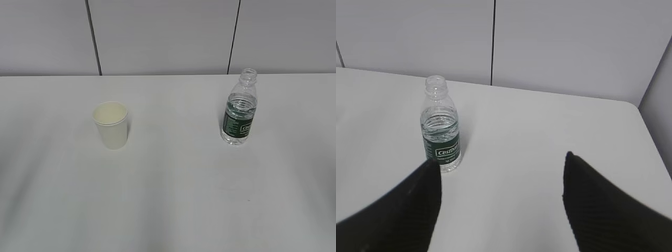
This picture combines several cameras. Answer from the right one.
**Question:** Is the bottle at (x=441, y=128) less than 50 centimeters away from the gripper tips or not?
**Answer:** yes

